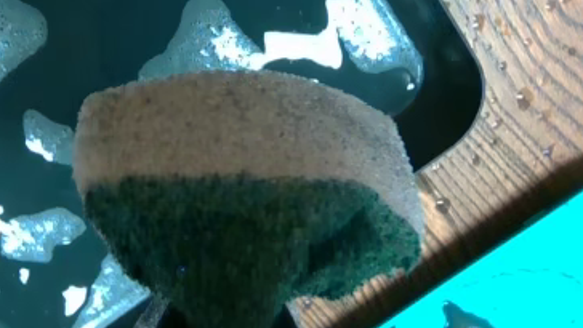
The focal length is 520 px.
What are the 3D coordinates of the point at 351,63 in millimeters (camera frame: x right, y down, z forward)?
(26, -45, 231)

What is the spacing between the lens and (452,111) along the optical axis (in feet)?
0.732

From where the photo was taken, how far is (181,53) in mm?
213

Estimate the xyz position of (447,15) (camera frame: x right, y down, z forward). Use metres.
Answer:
(0.056, -0.054, 0.193)

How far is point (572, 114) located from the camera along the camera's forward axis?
0.275 meters

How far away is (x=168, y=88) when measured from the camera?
0.074 meters

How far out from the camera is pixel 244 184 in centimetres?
6.9

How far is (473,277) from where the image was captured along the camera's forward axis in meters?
0.296

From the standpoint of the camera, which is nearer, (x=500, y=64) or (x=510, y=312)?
(x=500, y=64)

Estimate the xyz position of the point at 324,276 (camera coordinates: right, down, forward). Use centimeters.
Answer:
(0.5, 1.7, 8.2)

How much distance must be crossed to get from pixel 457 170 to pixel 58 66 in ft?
0.641

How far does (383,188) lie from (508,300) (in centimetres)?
25.8

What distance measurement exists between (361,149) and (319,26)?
15.1 cm

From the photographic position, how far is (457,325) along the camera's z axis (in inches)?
12.06

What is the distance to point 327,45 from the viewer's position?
0.225m

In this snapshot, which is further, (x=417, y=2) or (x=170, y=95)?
(x=417, y=2)

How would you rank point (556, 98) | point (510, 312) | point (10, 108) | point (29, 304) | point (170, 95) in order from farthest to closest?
point (510, 312)
point (556, 98)
point (29, 304)
point (10, 108)
point (170, 95)

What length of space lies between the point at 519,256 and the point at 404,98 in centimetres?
11.8

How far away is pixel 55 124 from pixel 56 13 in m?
0.047

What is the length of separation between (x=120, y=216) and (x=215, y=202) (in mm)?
14

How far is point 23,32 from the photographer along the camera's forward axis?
0.194 m

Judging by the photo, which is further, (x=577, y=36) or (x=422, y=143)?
(x=577, y=36)

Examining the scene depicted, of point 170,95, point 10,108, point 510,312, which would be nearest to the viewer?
point 170,95
